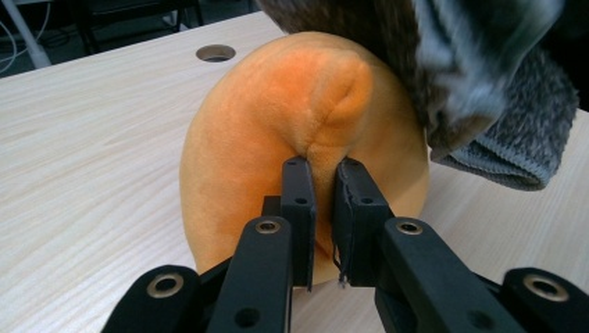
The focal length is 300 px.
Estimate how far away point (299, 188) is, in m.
0.085
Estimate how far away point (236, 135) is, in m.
0.110
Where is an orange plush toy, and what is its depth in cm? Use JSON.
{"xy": [310, 100], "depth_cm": 9.6}
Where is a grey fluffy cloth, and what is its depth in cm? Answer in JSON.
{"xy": [492, 92], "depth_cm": 9.8}
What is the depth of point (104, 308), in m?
0.167
